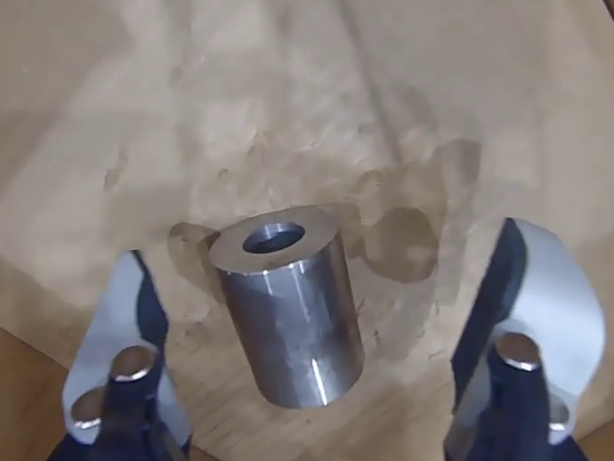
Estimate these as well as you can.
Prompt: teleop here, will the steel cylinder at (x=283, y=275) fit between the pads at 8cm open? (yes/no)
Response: yes

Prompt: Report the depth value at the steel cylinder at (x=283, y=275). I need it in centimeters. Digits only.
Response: 11.3

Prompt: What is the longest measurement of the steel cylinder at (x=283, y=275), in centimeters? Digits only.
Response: 6.1

